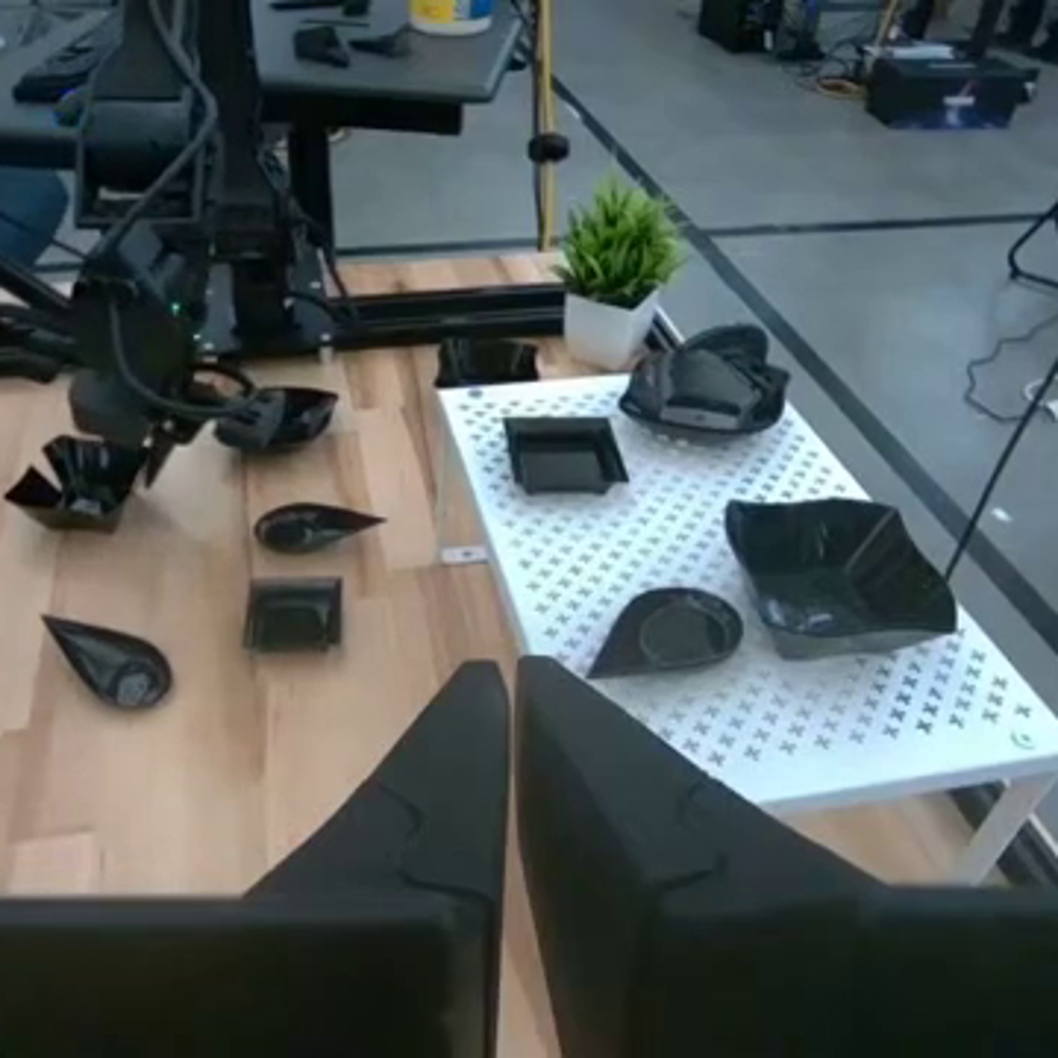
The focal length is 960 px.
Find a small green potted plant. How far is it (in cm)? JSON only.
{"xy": [621, 248], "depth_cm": 81.0}
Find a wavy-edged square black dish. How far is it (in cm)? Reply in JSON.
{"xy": [850, 592], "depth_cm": 43.4}
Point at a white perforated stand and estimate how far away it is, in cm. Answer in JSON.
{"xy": [830, 733], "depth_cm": 40.6}
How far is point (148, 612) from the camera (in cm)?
64.2
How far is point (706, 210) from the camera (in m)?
3.355
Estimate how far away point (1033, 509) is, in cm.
220.6
